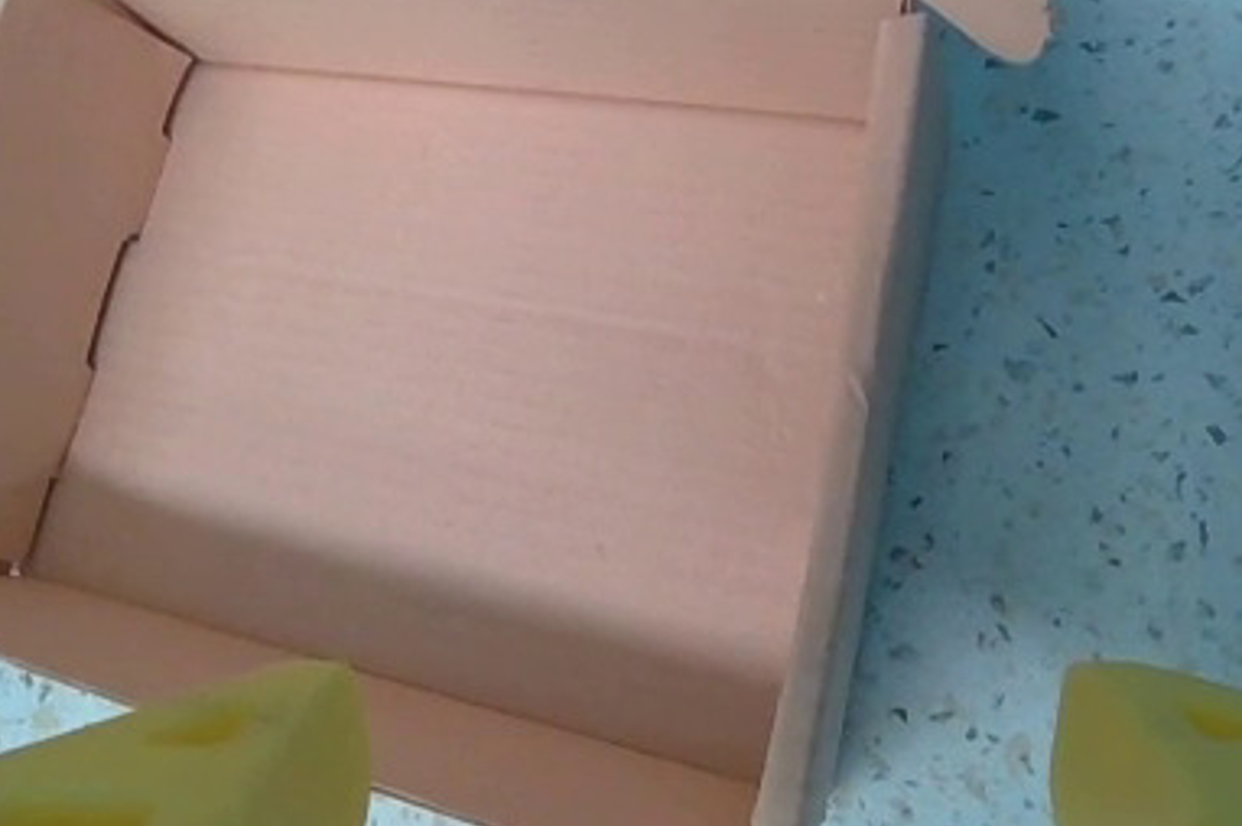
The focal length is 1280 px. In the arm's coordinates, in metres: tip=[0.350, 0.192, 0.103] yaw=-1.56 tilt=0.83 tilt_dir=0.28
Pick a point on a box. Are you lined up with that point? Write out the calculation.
Box: at (404, 281)
Where the gripper would land if it went straight down: (842, 714)
Error right in the picture ≈ -0.078 m
Error up in the picture ≈ 0.070 m
Picture right, in the arm's axes = (cos(yaw), sin(yaw)) = (cos(-1.56), sin(-1.56)) = (0.011, -1.000)
Picture up, in the arm's axes = (-sin(yaw), cos(yaw)) = (1.000, 0.011)
Move = error right · picture right + error up · picture up = -0.078 · (0.011, -1.000) + 0.070 · (1.000, 0.011) = (0.069, 0.079) m
New position = tip + move = (0.350, 0.192) + (0.069, 0.079) = (0.419, 0.271) m
Length of the move = √(0.069² + 0.079²) = 0.105 m
Lined up (within 0.02 m)? 0.105 ≥ 0.02, so no
